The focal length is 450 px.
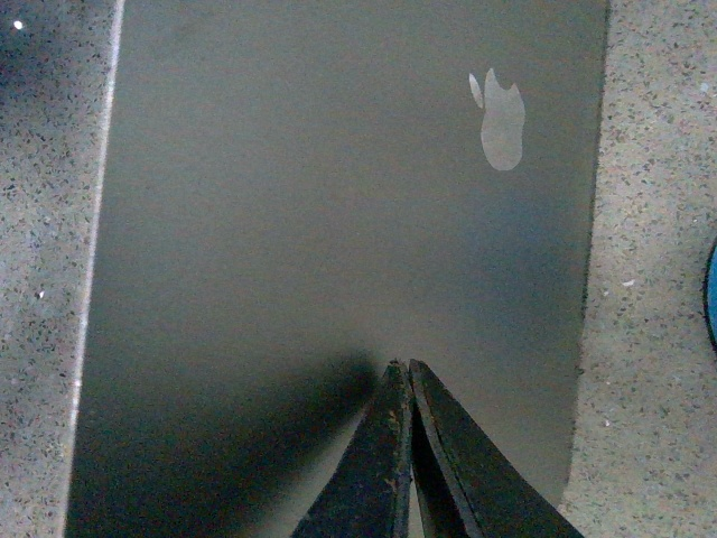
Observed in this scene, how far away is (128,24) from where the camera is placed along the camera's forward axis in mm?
68

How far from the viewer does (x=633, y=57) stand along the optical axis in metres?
0.231

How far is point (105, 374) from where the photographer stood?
6.5cm

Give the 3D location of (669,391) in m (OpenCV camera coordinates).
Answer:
(0.157, 0.059, 0.224)

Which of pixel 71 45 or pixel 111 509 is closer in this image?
pixel 111 509

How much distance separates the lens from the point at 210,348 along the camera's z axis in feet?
0.246

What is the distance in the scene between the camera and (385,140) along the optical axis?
0.101 m

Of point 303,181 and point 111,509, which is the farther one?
point 303,181

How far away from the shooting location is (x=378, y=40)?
0.323 ft

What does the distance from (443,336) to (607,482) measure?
171 millimetres

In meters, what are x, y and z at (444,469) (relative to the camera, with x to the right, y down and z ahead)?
(0.014, 0.031, 0.071)

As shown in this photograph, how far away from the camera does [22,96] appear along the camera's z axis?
24.0cm

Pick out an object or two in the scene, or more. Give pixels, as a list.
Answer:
- shiny apple logo (497, 120)

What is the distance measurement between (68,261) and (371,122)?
211mm

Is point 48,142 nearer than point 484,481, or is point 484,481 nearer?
point 484,481

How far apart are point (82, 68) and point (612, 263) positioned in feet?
0.981

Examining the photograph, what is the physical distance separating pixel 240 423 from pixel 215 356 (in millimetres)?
13

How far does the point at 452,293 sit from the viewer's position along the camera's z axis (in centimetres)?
12.1
